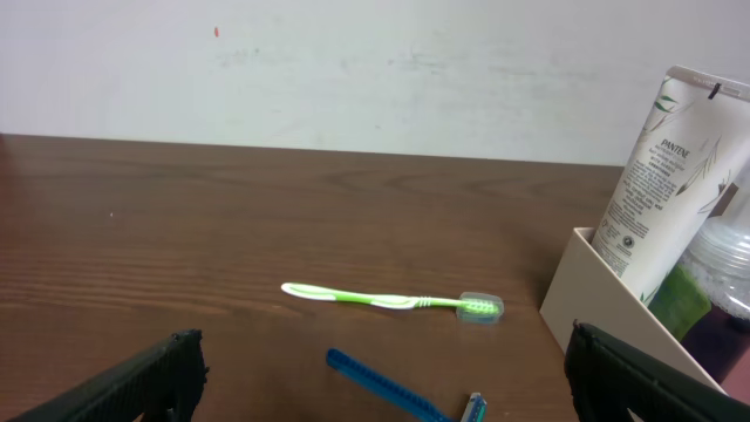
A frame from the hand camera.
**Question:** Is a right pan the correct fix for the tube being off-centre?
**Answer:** yes

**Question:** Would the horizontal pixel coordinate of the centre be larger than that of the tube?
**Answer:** no

